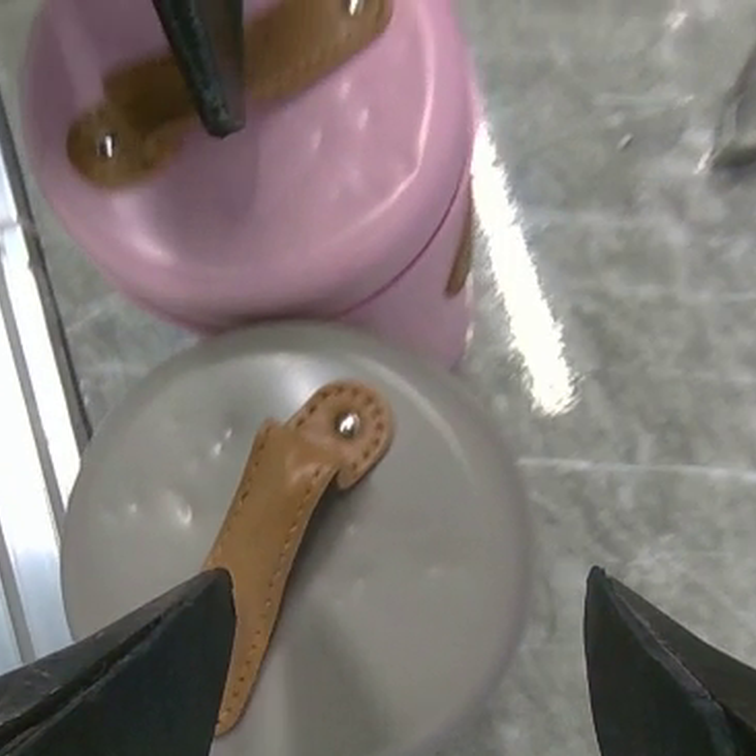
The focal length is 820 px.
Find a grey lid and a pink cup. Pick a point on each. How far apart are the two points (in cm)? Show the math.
Grey lid: pixel (401, 620), depth ≈ 17.0 cm
Pink cup: pixel (327, 211), depth ≈ 17.8 cm
Offset across the image ≈ 9.0 cm
Depth offset = 17.8 - 17.0 = 0.8 cm
Straight-line distance = sqrt(offset across the image^2 + depth offset^2) = sqrt(9.0^2 + 0.8^2) = 9.0 cm
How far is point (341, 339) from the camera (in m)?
0.18
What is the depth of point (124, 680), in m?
0.10
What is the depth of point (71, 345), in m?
0.35
